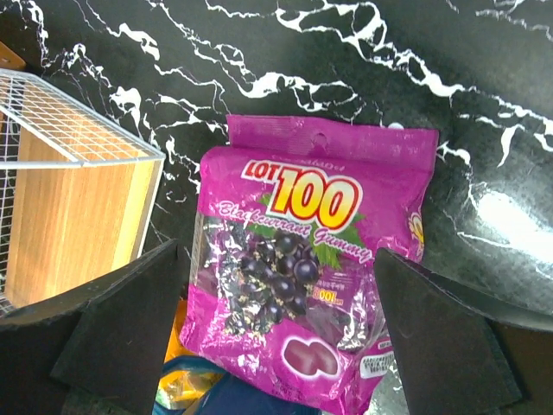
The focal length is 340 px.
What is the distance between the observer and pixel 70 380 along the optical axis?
0.070 metres

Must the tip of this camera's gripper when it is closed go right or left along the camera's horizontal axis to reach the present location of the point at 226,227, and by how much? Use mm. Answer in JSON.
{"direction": "left", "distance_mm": 30}

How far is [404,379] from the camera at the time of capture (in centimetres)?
11.5

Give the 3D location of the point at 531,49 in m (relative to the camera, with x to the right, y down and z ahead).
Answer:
(0.132, -0.085, 0.176)

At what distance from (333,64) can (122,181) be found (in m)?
0.211

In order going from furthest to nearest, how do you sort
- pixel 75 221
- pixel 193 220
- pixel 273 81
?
pixel 75 221, pixel 193 220, pixel 273 81

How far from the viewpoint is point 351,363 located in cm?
17.9

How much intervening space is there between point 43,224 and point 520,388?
1.448 feet

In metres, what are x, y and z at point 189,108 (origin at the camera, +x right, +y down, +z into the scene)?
(-0.074, -0.084, 0.276)

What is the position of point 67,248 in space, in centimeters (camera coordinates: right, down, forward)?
(-23.0, 4.0, 36.3)

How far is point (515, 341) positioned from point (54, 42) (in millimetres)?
426

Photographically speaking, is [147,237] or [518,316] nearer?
[518,316]

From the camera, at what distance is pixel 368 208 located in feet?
0.544

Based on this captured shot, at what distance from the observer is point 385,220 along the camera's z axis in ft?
0.534

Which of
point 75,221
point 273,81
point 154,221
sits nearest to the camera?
point 273,81

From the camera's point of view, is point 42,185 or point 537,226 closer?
point 537,226

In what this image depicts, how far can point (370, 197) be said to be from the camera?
167mm

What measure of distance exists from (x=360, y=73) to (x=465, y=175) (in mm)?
90

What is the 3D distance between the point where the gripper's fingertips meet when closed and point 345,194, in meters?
0.049

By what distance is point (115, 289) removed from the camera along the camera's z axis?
93 millimetres

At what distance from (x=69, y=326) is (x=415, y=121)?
20.2 cm

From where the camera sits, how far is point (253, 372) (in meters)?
0.209

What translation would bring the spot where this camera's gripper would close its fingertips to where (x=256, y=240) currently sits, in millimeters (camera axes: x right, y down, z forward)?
(-12, -2, 50)

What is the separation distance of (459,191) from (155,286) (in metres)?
0.179

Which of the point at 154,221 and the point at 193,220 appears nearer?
the point at 193,220

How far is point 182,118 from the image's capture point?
0.281 m

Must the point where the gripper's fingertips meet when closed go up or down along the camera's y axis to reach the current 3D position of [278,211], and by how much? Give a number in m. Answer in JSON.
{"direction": "up", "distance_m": 0.019}
